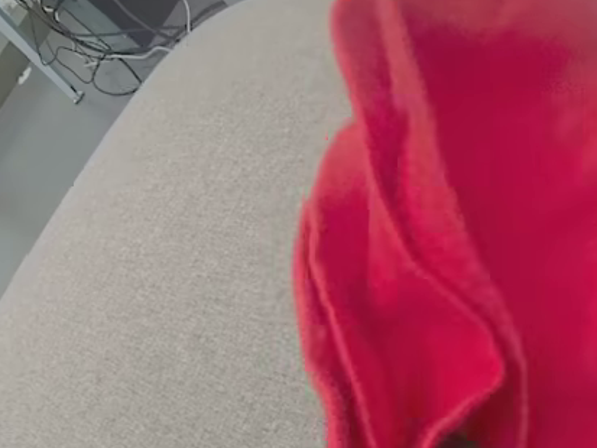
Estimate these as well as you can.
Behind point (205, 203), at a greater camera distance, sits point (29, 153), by 1530 millimetres.
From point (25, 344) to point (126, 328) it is 111 millimetres.
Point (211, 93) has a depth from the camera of 408 millimetres.
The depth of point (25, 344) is 412 millimetres.
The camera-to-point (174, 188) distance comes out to 365 millimetres.
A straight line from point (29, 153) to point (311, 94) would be 1670 millimetres long.
